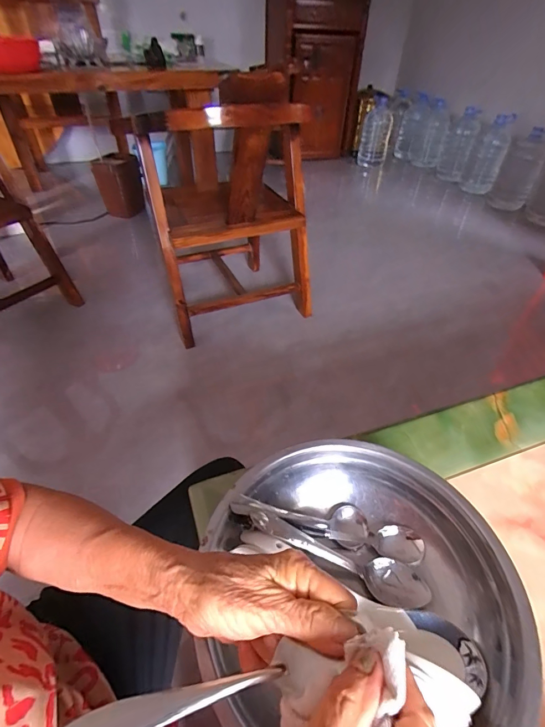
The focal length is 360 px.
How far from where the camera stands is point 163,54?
177.2cm

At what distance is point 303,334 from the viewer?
1403 millimetres

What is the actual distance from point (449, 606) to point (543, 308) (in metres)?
2.12

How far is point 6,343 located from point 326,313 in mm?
1382

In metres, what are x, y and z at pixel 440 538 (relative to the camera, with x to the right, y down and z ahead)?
(0.164, 0.171, 0.354)

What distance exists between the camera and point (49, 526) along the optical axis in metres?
0.29

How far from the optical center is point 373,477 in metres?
0.40

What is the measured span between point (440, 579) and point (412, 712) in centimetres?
19.4

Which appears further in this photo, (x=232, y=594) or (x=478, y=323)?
(x=478, y=323)

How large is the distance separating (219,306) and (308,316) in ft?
1.24

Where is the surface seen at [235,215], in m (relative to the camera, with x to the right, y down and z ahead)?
(-0.120, -0.482, 1.188)

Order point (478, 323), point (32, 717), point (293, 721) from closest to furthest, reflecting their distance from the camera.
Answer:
point (293, 721) → point (32, 717) → point (478, 323)

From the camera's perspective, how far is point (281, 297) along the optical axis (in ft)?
4.96

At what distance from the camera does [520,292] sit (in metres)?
2.07

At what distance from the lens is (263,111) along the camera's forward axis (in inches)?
35.65

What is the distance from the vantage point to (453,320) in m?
1.49

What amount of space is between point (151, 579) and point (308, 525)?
0.566ft

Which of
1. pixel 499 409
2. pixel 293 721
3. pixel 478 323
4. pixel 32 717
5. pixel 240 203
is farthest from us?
pixel 478 323

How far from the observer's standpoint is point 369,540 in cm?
38.3

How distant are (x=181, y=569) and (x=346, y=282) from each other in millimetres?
1543

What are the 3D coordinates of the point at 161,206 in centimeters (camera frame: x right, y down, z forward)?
(-42.3, -59.6, 138.6)

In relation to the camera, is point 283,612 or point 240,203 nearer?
point 283,612

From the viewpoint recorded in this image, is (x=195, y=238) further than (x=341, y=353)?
No
